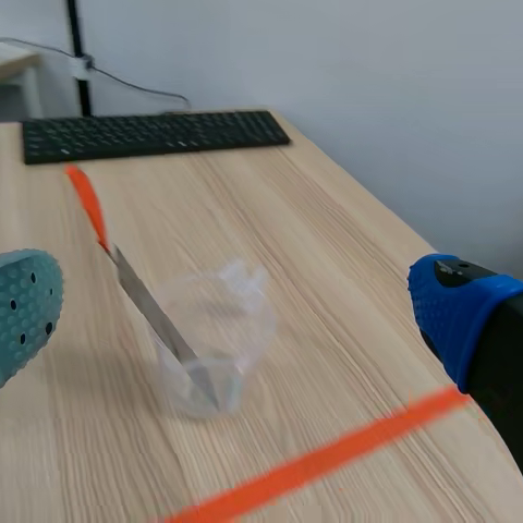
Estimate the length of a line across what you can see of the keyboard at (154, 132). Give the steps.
Real size ≈ 41.2 cm
Opposite edges: (23, 142), (279, 124)
Size in the image = √((279 − 23)² + (142 − 124)²) = 257 px
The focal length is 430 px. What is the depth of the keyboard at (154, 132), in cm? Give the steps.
Depth = focal length × real size / size in the image = 430 × 41.2 / 257 = 68.9 cm
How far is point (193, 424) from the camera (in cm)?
34.0
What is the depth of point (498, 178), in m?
0.82
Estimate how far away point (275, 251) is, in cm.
52.3
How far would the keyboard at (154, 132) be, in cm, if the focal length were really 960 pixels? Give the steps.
Depth = focal length × real size / size in the image = 960 × 41.2 / 257 = 153.9 cm
